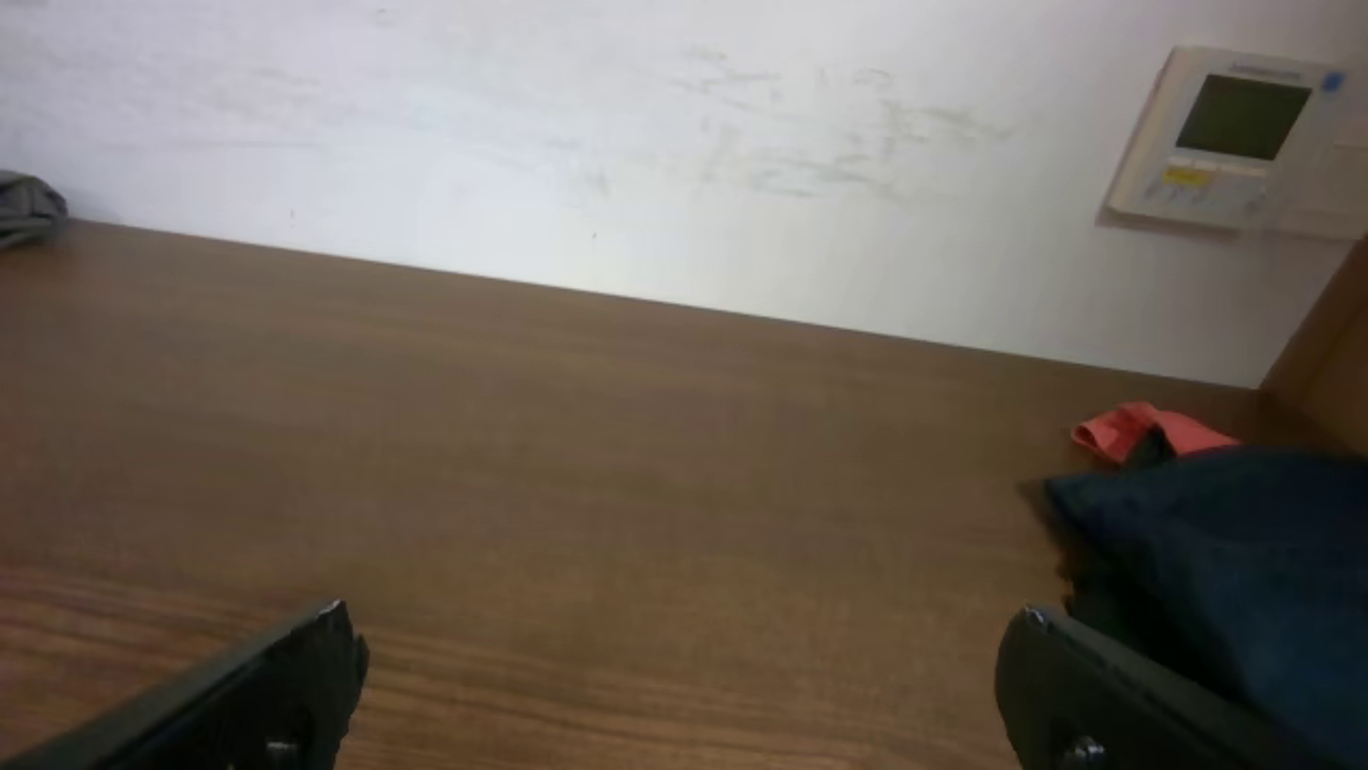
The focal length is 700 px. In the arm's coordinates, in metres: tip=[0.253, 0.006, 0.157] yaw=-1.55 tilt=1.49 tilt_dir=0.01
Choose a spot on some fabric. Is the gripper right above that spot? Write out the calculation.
Fabric: pixel (1227, 531)
Where the gripper would land: below the image
Offset right in the image ~ 0.305 m
Offset up in the image ~ 0.212 m
Image right, in the arm's axes = (cos(yaw), sin(yaw)) = (cos(-1.55), sin(-1.55)) = (0.021, -1.000)
Image up, in the arm's axes = (-sin(yaw), cos(yaw)) = (1.000, 0.021)
Move = offset right * image right + offset up * image up = 0.305 * (0.021, -1.000) + 0.212 * (1.000, 0.021) = (0.218, -0.301) m
New position = tip + move = (0.253, 0.006) + (0.218, -0.301) = (0.471, -0.295) m
Distance to move = sqrt(0.218**2 + (-0.301)**2) = 0.372 m
Lined up (within 0.02 m)? 0.372 >= 0.02, so no
